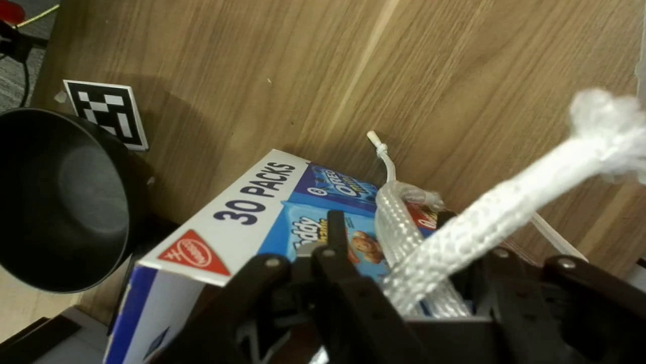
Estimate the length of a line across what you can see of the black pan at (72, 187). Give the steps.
Real size ≈ 16.4 cm
Edges: (74, 117), (74, 291)
Apparent size = 291 − 117 = 174 px
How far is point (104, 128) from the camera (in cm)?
37.1
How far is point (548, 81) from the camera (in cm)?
33.0
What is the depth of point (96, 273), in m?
0.362
